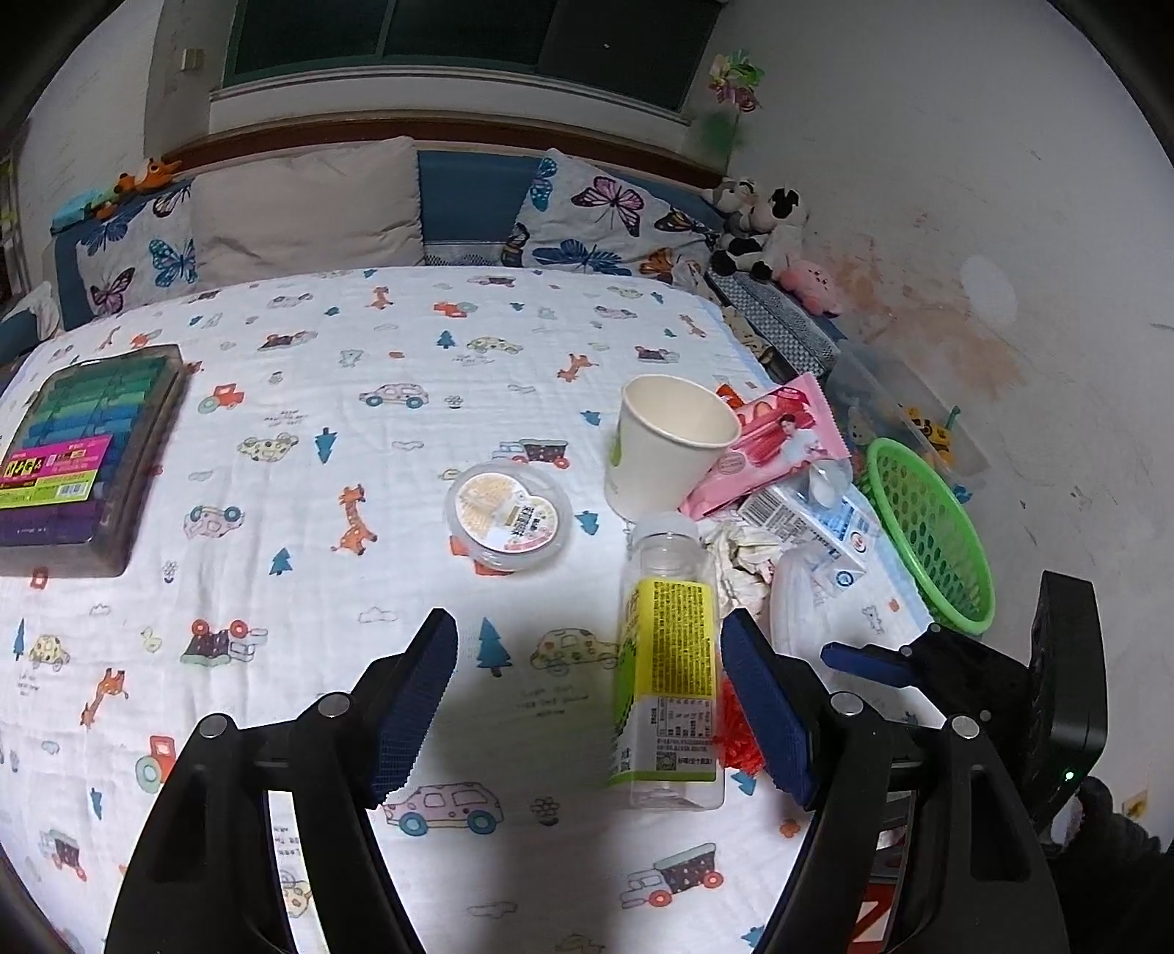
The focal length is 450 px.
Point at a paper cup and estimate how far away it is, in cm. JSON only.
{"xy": [650, 435], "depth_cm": 24.4}
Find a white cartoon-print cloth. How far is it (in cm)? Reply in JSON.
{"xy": [385, 382], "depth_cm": 32.8}
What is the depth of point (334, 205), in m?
0.741
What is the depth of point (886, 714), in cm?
25.0
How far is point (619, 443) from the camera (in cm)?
27.4
